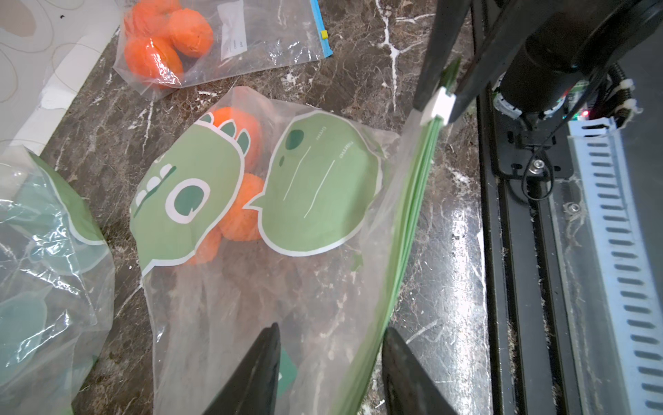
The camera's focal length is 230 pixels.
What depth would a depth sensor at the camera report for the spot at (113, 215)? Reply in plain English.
The spot at (113, 215) sits about 33.5 cm away.
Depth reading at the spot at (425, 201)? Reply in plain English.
26.5 cm.
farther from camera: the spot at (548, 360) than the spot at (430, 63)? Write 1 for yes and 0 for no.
1
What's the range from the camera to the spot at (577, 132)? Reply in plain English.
Depth: 25.8 cm.
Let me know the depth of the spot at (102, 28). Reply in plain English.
That's 51.4 cm.
